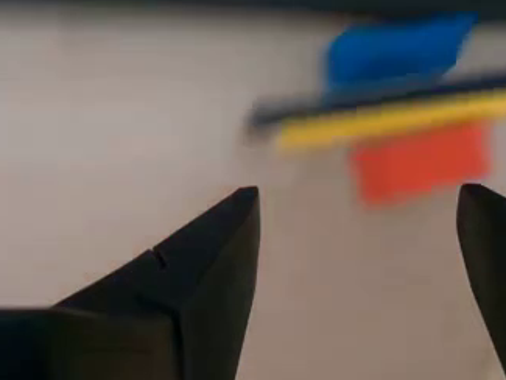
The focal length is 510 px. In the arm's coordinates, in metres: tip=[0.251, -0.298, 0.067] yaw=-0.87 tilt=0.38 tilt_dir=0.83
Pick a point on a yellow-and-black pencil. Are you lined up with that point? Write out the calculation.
Yellow-and-black pencil: at (492, 103)
Where the gripper would land: (348, 172)
Offset right in the picture: about 0.051 m
Offset up in the picture: about 0.025 m
Picture right, in the arm's axes = (cos(yaw), sin(yaw)) = (cos(-0.87), sin(-0.87)) = (0.645, -0.764)
Picture up, in the arm's axes = (-sin(yaw), cos(yaw)) = (0.764, 0.645)
Move = offset right * picture right + offset up * picture up = 0.051 * (0.645, -0.764) + 0.025 * (0.764, 0.645) = (0.052, -0.023) m
New position = tip + move = (0.251, -0.298) + (0.052, -0.023) = (0.303, -0.321) m
Length of the move = sqrt(0.052^2 + (-0.023)^2) = 0.057 m
Lined up (within 0.02 m)? 0.057 >= 0.02, so no
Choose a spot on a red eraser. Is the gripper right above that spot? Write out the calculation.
Red eraser: at (422, 165)
Where the gripper would land: (348, 172)
Offset right in the picture: about 0.027 m
Offset up in the picture: about 0.002 m
Picture right, in the arm's axes = (cos(yaw), sin(yaw)) = (cos(-0.87), sin(-0.87)) = (0.645, -0.764)
Picture up, in the arm's axes = (-sin(yaw), cos(yaw)) = (0.764, 0.645)
Move = offset right * picture right + offset up * picture up = 0.027 * (0.645, -0.764) + 0.002 * (0.764, 0.645) = (0.019, -0.019) m
New position = tip + move = (0.251, -0.298) + (0.019, -0.019) = (0.270, -0.317) m
Length of the move = sqrt(0.019^2 + (-0.019)^2) = 0.027 m
Lined up (within 0.02 m)? 0.027 >= 0.02, so no
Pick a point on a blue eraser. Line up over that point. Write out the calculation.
Blue eraser: at (397, 47)
Where the gripper would land: (348, 172)
Offset right in the picture: about 0.016 m
Offset up in the picture: about 0.044 m
Picture right, in the arm's axes = (cos(yaw), sin(yaw)) = (cos(-0.87), sin(-0.87)) = (0.645, -0.764)
Picture up, in the arm's axes = (-sin(yaw), cos(yaw)) = (0.764, 0.645)
Move = offset right * picture right + offset up * picture up = 0.016 * (0.645, -0.764) + 0.044 * (0.764, 0.645) = (0.044, 0.016) m
New position = tip + move = (0.251, -0.298) + (0.044, 0.016) = (0.295, -0.282) m
Length of the move = sqrt(0.044^2 + 0.016^2) = 0.047 m
Lined up already (within 0.02 m)? 0.047 >= 0.02, so no
